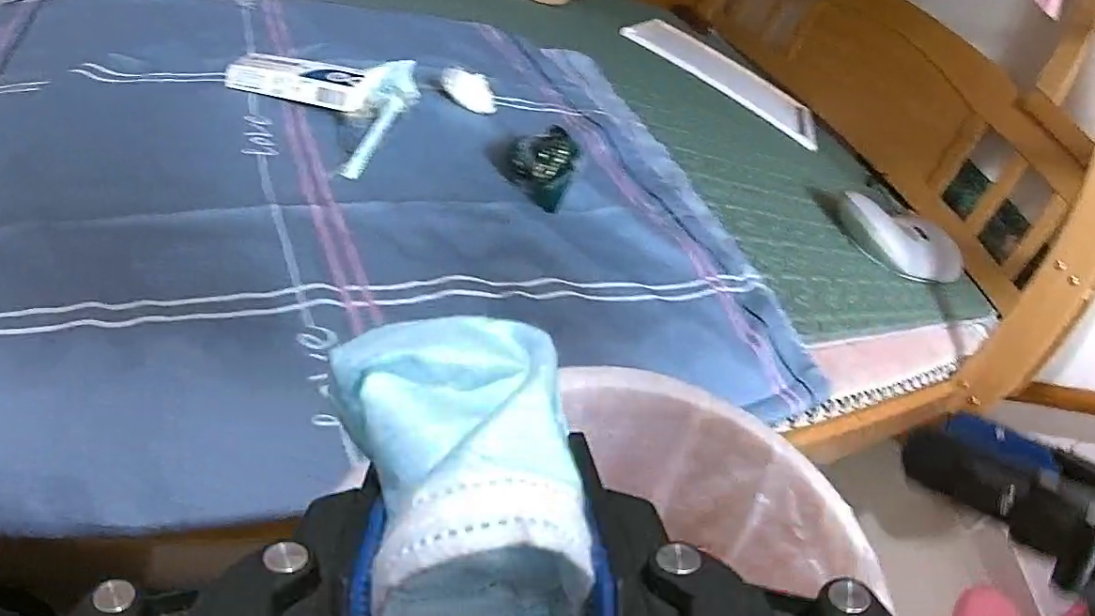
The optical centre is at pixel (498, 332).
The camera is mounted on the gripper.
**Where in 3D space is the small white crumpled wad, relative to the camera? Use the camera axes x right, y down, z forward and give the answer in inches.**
[-0.5, -9.0, 22.7]

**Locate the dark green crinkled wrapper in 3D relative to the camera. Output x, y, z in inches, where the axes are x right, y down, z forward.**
[2.3, -5.1, 19.4]

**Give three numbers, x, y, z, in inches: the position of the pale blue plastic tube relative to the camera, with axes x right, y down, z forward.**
[-3.3, -6.0, 18.1]

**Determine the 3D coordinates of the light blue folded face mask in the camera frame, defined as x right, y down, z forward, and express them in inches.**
[-0.1, 0.9, 3.6]

